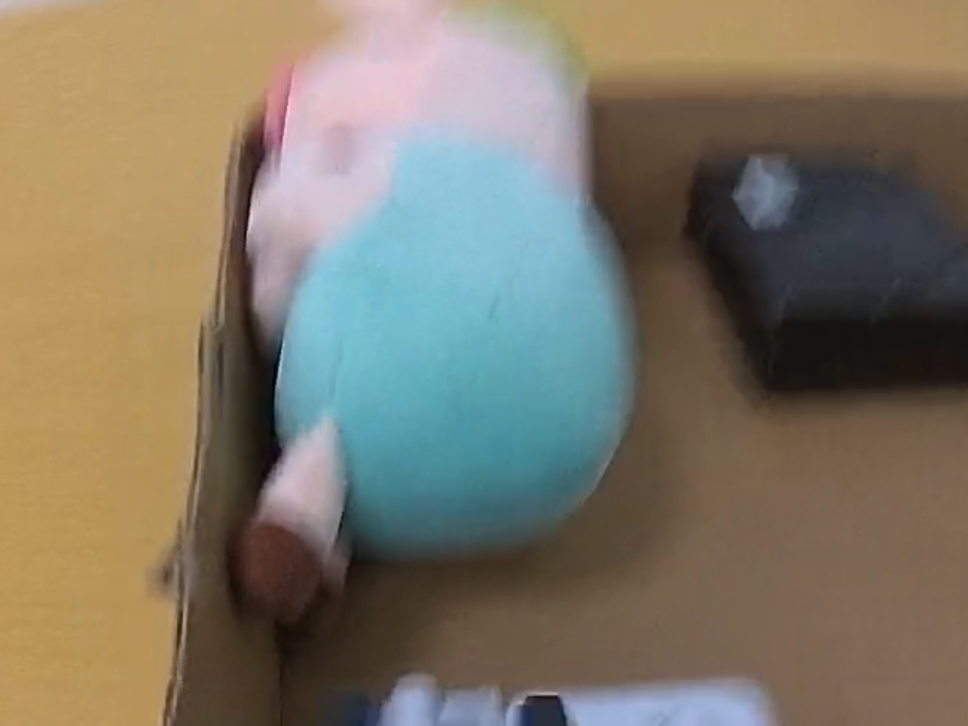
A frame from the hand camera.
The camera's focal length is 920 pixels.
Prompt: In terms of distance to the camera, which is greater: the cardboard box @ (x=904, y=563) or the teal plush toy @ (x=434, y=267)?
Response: The cardboard box.

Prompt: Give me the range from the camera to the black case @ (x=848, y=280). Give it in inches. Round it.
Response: About 11 inches.

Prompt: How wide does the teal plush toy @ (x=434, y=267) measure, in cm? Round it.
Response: About 9 centimetres.

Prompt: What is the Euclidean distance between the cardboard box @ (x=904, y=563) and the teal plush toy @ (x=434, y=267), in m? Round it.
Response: About 0.17 metres.

